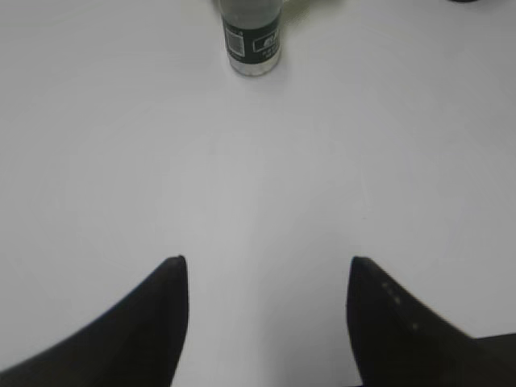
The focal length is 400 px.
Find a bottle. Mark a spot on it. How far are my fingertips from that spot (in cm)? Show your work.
Where the fingertips would meet: at (267, 296), depth: about 12.0 cm
Bottle: at (250, 20), depth: about 36.6 cm
Ahead = object depth - fingertip depth = 36.6 - 12.0 = 24.6 cm
Right of the fingertips: about -1.0 cm
Down from the fingertips: about -18.1 cm
Distance = sqrt(ahead^2 + right^2 + down^2) = sqrt(24.6^2 + (-1.0)^2 + (-18.1)^2) = 30.6 cm
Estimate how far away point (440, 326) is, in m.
0.08
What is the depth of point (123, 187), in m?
0.41
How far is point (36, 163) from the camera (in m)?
0.42
